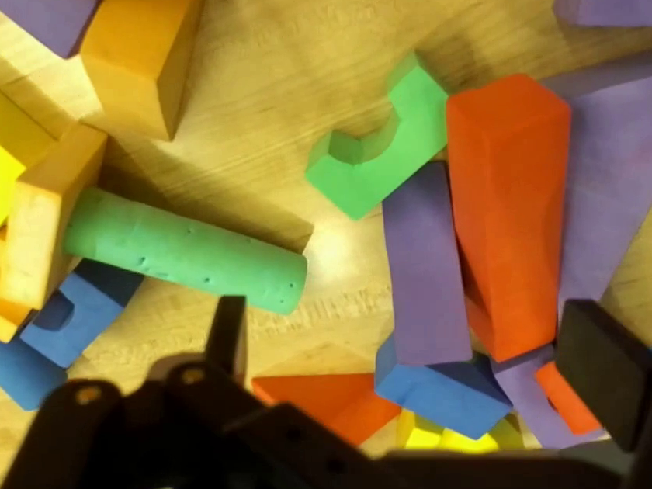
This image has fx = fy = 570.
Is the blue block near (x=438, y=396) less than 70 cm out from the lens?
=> Yes
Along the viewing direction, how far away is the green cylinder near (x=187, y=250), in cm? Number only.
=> 30.2
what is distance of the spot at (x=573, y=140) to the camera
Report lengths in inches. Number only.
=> 10.1
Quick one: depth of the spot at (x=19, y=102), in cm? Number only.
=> 31.4
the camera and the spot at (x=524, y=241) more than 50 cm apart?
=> No
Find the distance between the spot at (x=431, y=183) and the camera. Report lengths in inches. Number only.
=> 11.8
